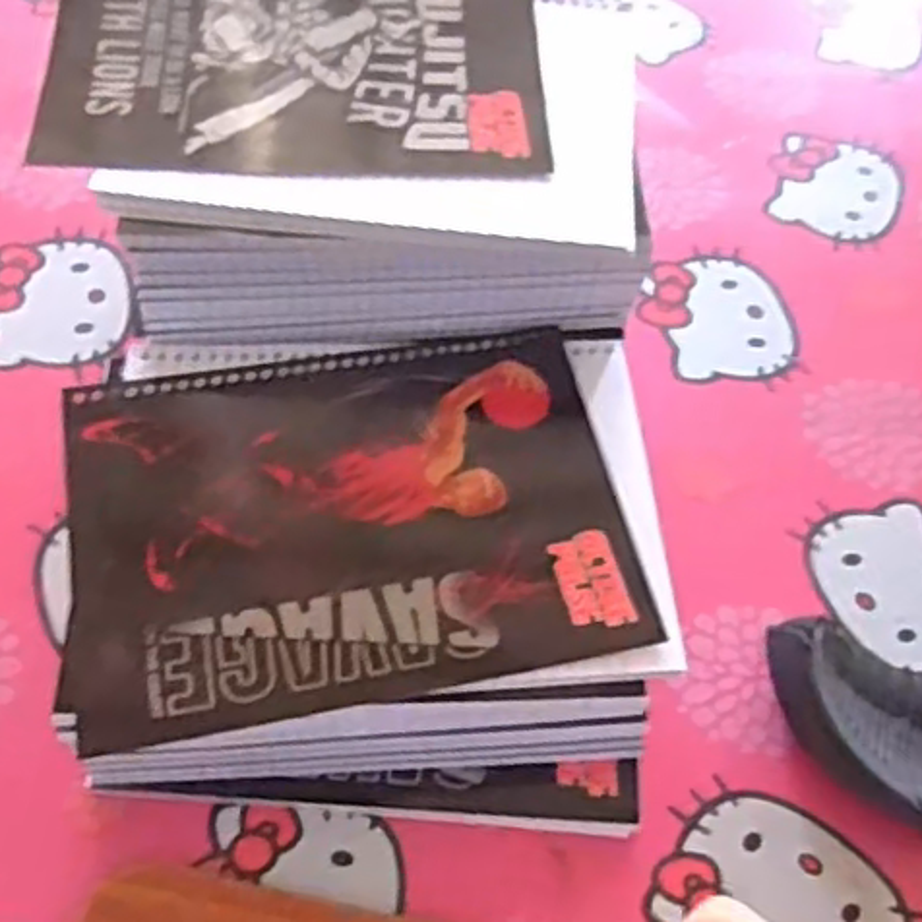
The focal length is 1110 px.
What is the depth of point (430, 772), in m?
0.393
